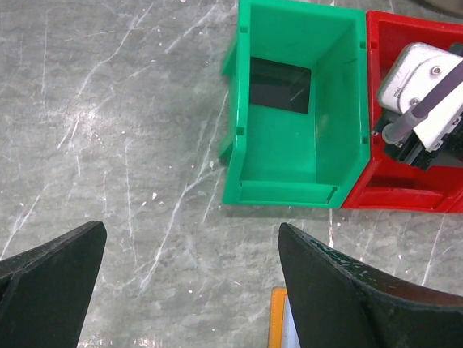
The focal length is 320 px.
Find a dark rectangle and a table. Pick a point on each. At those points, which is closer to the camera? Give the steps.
Dark rectangle: pixel (278, 84), depth ≈ 35.0 cm
Table: pixel (66, 117), depth ≈ 31.7 cm
Comparison: 31.7 < 35.0
Answer: table
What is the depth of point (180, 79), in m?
0.339
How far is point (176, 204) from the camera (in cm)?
32.4
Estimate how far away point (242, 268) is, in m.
0.326
